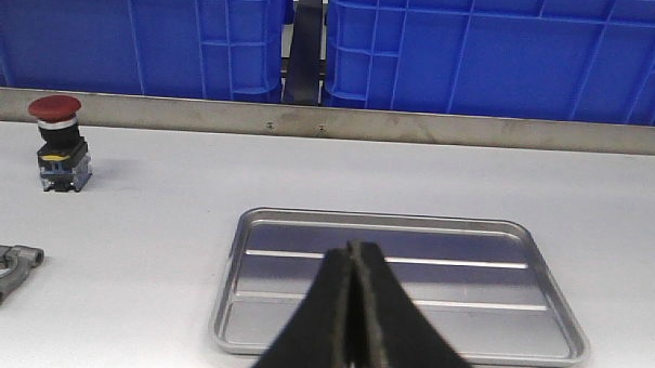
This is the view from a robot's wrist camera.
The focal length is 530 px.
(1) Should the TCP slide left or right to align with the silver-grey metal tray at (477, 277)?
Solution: right
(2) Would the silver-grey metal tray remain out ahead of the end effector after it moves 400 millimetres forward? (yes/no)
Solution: no
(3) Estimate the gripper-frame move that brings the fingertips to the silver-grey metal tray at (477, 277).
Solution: 96 millimetres to the right, then 166 millimetres down, then 242 millimetres forward
